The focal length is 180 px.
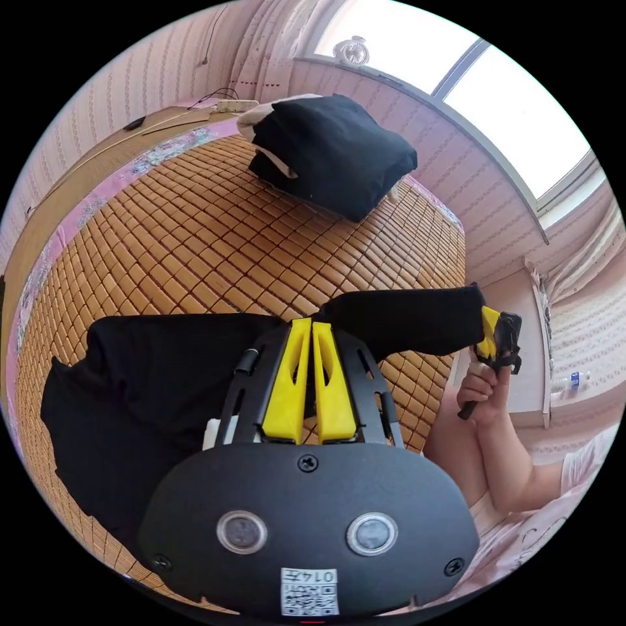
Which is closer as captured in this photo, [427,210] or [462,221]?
[427,210]

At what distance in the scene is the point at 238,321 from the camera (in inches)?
9.04

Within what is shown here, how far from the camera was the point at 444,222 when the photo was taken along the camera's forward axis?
1.779 feet

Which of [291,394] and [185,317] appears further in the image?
[185,317]

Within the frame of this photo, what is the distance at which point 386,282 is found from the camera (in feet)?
1.118

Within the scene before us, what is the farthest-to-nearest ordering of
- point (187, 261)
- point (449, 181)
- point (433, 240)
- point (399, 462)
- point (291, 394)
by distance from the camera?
point (449, 181) > point (433, 240) > point (187, 261) > point (291, 394) > point (399, 462)

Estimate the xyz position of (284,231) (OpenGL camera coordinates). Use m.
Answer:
(-0.056, 0.159, -0.307)

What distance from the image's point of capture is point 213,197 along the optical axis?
11.21 inches

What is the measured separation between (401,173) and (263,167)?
0.877 feet

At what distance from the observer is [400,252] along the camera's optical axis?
0.388 metres

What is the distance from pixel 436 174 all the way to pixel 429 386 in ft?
4.618

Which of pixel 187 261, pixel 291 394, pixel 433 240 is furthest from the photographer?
pixel 433 240

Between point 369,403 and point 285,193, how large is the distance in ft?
1.356

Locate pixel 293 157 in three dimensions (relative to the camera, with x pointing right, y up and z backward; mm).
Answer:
(-38, 274, -238)

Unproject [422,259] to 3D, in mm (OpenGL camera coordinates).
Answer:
(271, 150, -406)

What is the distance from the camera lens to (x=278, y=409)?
0.221 ft

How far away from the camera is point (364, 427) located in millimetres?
61

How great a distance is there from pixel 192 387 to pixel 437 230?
0.742 metres

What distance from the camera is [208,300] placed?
23.2 cm

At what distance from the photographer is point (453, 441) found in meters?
0.243

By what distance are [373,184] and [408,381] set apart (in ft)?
1.079

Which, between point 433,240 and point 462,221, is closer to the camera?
point 433,240

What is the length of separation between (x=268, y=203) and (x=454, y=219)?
766 mm
